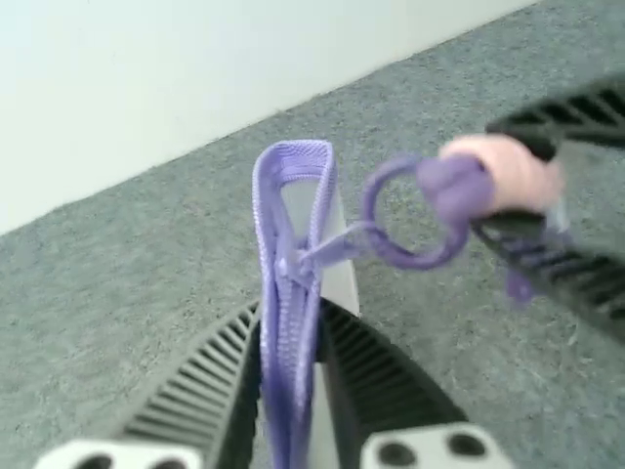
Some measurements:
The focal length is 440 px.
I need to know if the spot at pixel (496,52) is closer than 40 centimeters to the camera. No.
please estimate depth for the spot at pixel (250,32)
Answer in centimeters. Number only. 46.0
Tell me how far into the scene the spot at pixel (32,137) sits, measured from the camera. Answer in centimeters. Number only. 43.0
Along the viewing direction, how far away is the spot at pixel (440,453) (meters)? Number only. 0.070
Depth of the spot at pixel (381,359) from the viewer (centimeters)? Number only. 10.0
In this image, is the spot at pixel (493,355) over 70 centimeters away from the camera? No.
